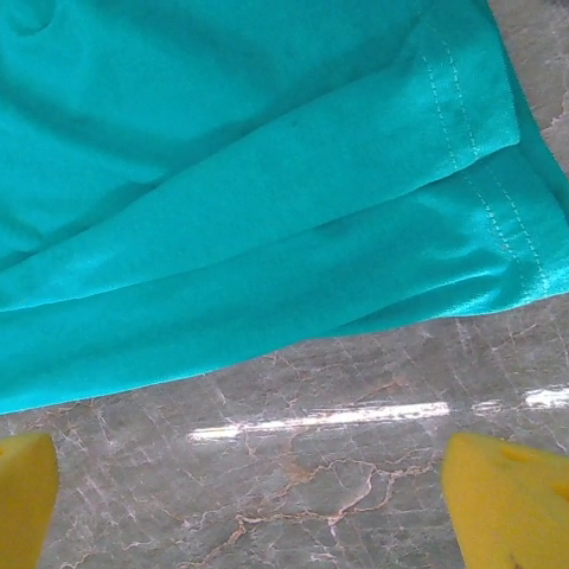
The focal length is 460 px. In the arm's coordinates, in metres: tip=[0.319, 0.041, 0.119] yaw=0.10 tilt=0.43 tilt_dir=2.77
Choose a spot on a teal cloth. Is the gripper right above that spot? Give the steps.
Teal cloth: pixel (122, 195)
Where the gripper would land: (344, 310)
Offset right in the image ~ -0.097 m
Offset up in the image ~ 0.043 m
Image right, in the arm's axes = (cos(yaw), sin(yaw)) = (cos(0.10), sin(0.10)) = (0.995, 0.100)
Image up, in the arm's axes = (-sin(yaw), cos(yaw)) = (-0.100, 0.995)
Move = offset right * image right + offset up * image up = -0.097 * (0.995, 0.100) + 0.043 * (-0.100, 0.995) = (-0.101, 0.033) m
New position = tip + move = (0.319, 0.041) + (-0.101, 0.033) = (0.218, 0.074) m
Distance to move = sqrt((-0.101)**2 + 0.033**2) = 0.106 m
Lined up (within 0.02 m)? 0.106 >= 0.02, so no
